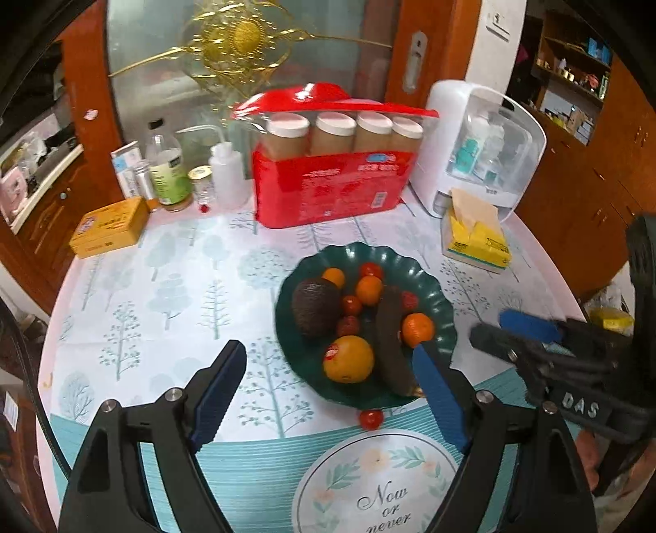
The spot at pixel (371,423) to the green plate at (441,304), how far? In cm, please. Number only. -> 19.3
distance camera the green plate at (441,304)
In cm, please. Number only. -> 33.4
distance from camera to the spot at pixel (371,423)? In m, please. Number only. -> 0.234
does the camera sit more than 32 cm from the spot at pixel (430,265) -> yes
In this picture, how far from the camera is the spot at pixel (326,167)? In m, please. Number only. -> 0.337
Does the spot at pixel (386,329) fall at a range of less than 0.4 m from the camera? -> yes
